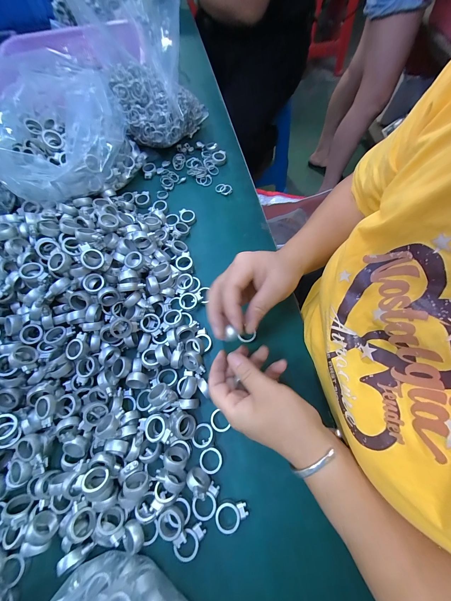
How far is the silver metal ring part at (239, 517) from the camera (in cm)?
24.5
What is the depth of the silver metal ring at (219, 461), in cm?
26.5
